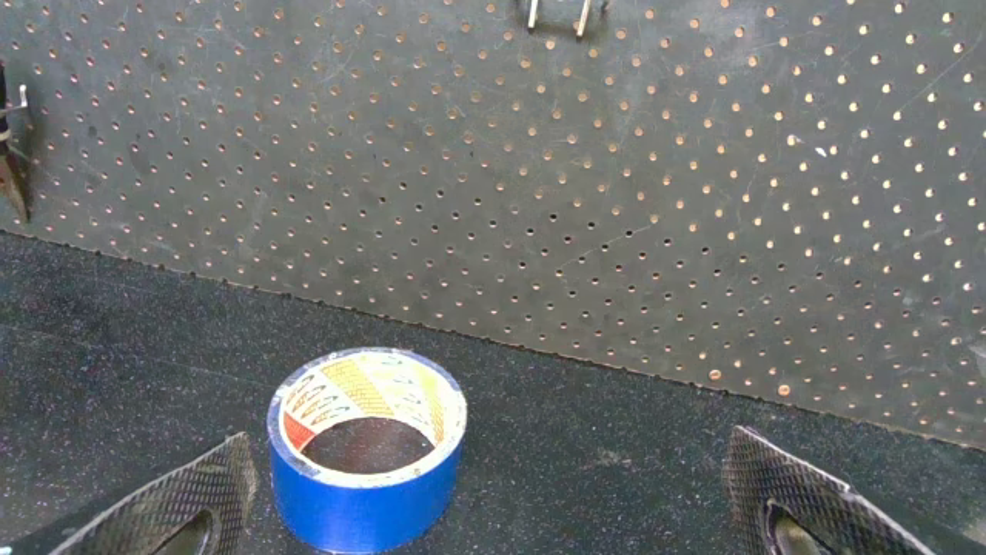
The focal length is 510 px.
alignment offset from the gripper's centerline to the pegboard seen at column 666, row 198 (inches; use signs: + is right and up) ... (+4.2, -1.2)
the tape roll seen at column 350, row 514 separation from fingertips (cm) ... 14.3
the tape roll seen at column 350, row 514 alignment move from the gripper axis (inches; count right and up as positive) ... (-2.4, -4.4)
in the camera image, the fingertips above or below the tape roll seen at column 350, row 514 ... above
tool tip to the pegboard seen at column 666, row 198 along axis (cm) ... 23.5
